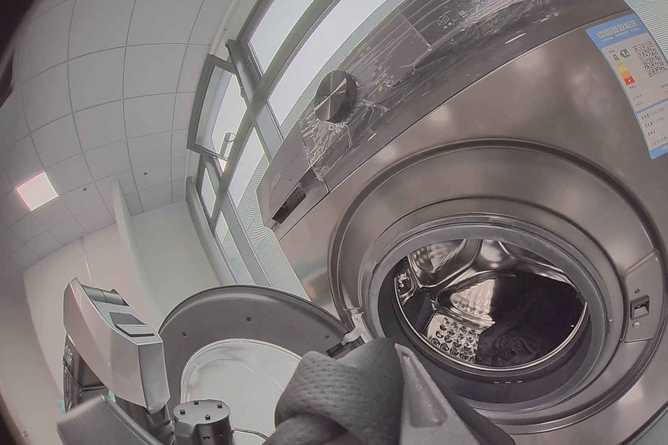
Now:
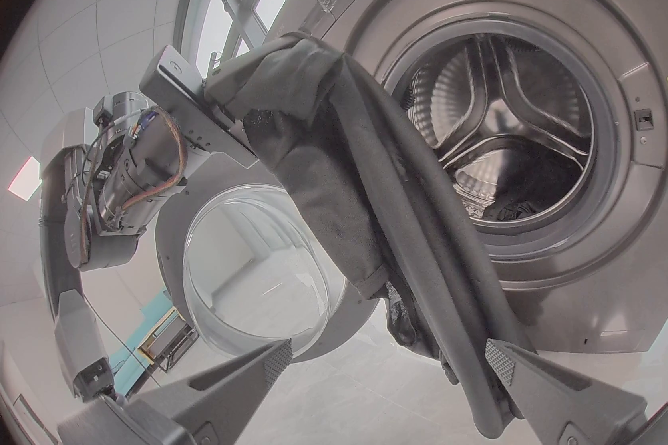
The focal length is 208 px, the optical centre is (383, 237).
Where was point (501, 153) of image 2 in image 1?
[494, 281]
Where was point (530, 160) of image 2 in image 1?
[524, 284]
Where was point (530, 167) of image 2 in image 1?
[524, 293]
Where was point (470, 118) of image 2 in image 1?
[465, 248]
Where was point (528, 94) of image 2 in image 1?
hidden
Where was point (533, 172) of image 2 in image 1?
[527, 298]
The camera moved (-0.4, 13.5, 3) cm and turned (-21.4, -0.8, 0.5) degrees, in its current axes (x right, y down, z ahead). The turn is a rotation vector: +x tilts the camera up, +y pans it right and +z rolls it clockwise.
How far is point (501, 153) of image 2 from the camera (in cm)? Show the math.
Same point in image 1: (494, 281)
Lens distortion: too large to triangulate
Depth ≈ 45.6 cm
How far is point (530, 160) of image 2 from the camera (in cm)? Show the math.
Same point in image 1: (524, 284)
Lens distortion: too large to triangulate
Depth ≈ 42.4 cm
